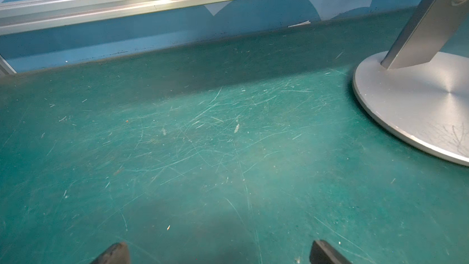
I need the distance from the fingertips to the round brushed grey disc.
Answer:
10.8 inches
